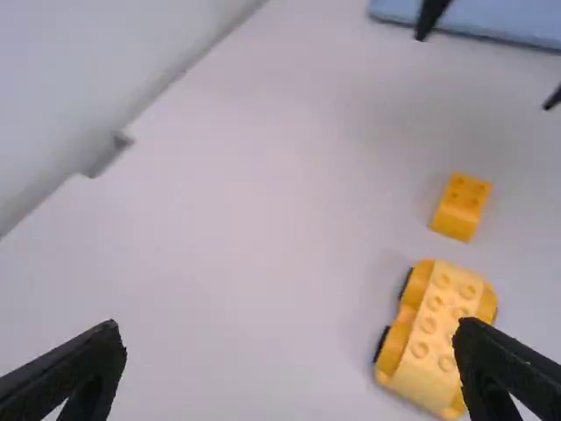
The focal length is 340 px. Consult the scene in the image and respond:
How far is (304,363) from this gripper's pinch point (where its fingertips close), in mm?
165

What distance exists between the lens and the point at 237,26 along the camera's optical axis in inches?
20.98

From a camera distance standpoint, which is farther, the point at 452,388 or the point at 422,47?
the point at 422,47

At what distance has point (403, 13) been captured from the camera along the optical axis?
0.455 metres

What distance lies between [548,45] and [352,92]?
233 mm

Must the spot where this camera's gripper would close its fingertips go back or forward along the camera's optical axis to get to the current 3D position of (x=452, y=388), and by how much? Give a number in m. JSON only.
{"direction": "forward", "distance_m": 0.098}

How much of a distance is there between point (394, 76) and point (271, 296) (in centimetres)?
29.7

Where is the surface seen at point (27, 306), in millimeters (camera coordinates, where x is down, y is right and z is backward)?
(81, -227, -295)

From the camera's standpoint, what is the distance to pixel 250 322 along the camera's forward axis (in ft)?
0.866

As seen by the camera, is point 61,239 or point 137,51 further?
point 137,51

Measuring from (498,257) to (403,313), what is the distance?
10.1 cm

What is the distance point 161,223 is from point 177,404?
6.28 inches

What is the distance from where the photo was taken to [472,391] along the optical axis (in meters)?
0.086

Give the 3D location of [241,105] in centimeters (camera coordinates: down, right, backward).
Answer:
(-12.9, -5.6, -40.8)

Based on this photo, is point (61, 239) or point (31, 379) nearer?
point (31, 379)

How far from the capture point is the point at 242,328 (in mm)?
262

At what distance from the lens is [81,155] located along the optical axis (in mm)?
402

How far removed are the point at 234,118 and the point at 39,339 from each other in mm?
282

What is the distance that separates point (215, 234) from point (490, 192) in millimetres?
249

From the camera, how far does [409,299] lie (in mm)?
233

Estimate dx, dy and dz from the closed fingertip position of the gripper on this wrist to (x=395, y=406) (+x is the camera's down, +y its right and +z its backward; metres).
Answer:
(0.092, 0.070, -0.127)

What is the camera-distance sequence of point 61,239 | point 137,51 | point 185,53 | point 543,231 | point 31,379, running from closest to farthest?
1. point 31,379
2. point 543,231
3. point 61,239
4. point 137,51
5. point 185,53

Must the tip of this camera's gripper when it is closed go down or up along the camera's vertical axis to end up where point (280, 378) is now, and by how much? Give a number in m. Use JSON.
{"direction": "down", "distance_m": 0.081}

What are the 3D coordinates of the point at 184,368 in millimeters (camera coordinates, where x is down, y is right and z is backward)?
(114, -76, -250)

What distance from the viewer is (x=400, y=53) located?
428mm

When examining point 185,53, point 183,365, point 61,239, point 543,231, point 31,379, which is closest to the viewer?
point 31,379

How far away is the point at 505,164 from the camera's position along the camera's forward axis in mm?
316
